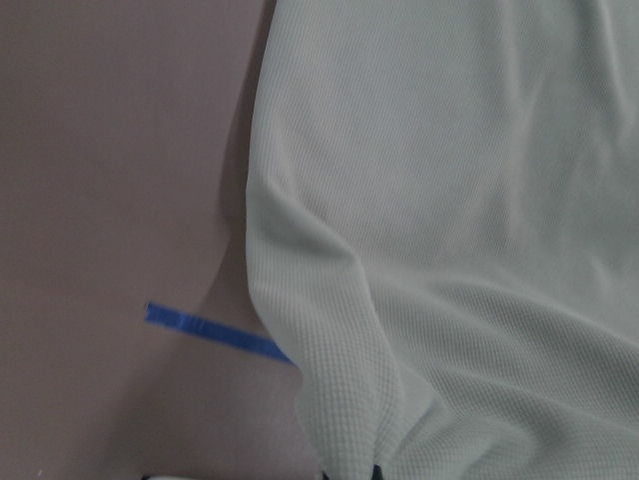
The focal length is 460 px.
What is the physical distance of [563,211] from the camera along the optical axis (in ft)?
1.06

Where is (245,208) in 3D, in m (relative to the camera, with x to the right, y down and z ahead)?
(-0.041, -0.019, 0.254)

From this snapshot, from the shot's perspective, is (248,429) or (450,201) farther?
(450,201)

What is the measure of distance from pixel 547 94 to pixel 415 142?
10.6 cm

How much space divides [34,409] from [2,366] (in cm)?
2.7

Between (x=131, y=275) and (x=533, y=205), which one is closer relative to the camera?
(x=131, y=275)

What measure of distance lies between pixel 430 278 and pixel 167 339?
0.521 ft

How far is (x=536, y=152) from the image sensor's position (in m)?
0.31

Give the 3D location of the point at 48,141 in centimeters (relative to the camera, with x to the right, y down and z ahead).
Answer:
(-13.1, -4.9, 22.3)

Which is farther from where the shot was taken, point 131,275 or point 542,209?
point 542,209

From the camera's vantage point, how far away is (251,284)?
237 millimetres

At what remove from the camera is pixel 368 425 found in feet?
0.48

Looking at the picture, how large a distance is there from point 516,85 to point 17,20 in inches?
11.12

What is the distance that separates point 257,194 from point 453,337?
0.15m

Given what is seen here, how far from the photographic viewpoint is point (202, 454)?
260mm

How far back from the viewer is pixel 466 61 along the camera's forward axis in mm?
288

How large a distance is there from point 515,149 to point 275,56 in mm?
167

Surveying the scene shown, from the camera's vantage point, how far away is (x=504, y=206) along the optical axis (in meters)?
0.31

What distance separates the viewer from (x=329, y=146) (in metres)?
0.26

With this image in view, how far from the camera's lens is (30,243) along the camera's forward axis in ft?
0.74

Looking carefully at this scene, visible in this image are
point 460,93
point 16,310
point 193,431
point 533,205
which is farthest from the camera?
point 533,205

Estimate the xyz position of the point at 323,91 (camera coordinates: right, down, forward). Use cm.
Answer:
(0.2, -8.5, 26.1)

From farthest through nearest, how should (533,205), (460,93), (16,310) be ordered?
(533,205)
(460,93)
(16,310)
